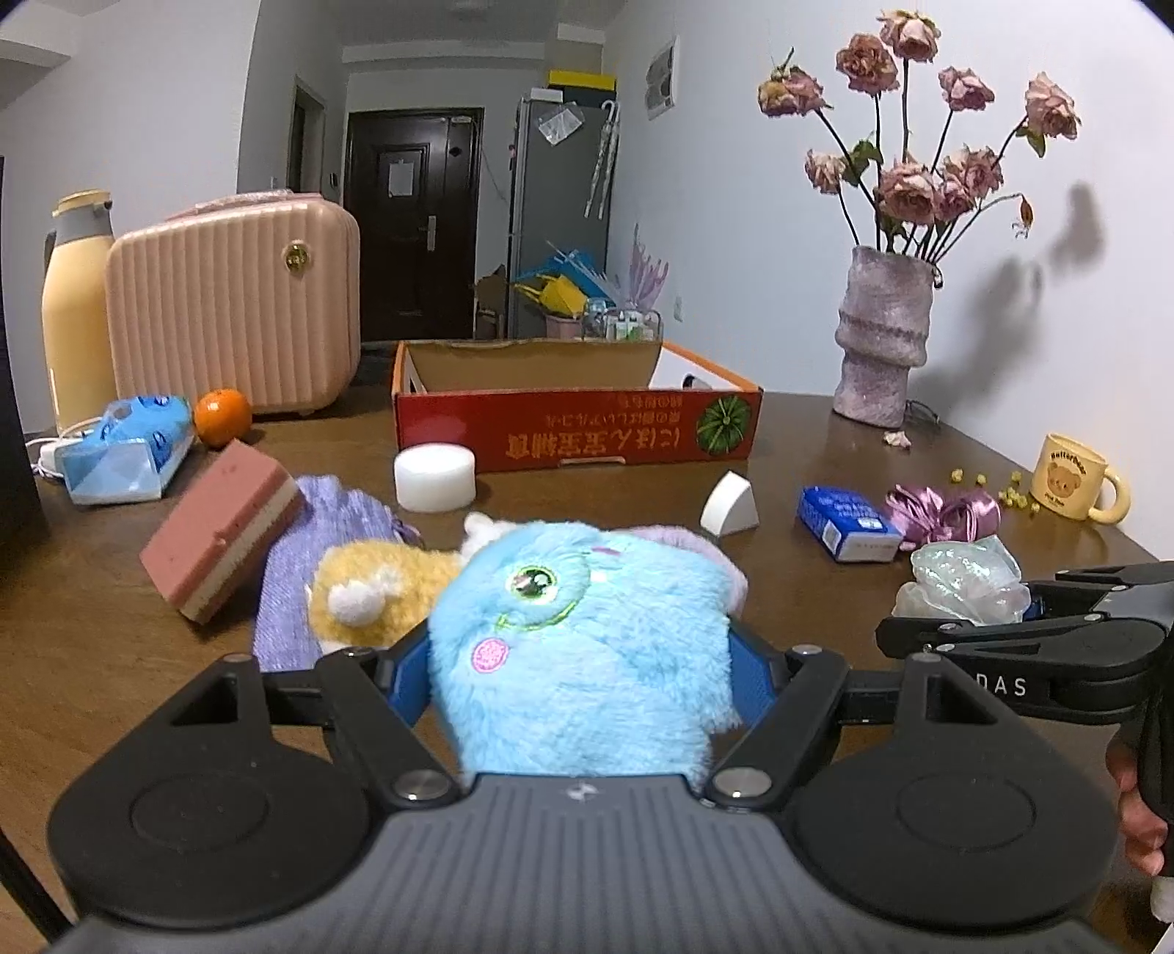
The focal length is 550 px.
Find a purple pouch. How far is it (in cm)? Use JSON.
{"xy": [336, 514], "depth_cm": 28.9}
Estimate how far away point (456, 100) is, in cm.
378.4
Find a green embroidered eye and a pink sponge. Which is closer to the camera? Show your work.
Green embroidered eye: pixel (536, 584), depth ≈ 13.3 cm
Pink sponge: pixel (221, 528), depth ≈ 24.4 cm
Comparison: 13.3 < 24.4
Closer to the camera: green embroidered eye
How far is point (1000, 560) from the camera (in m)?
0.195
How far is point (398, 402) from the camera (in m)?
0.403
